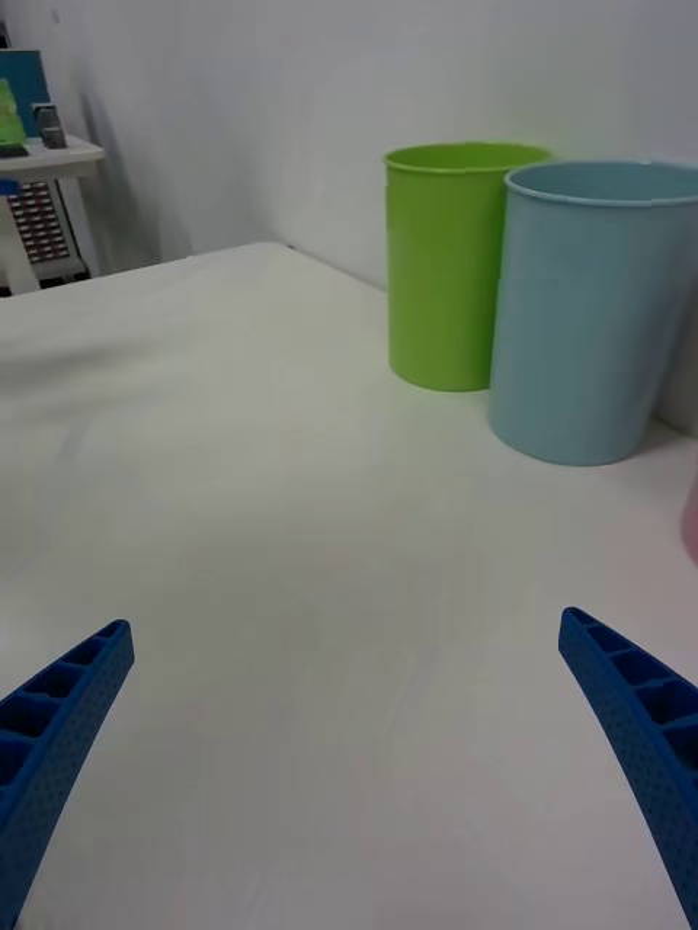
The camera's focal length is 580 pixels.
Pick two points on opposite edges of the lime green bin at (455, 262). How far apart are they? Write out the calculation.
Actual size ≈ 26.0 cm
Edge pixels: (468, 143), (468, 390)
Size in the image = 390 - 143 = 247 px
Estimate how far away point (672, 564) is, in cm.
40.8
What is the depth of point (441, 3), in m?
0.600
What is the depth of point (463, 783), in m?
0.293
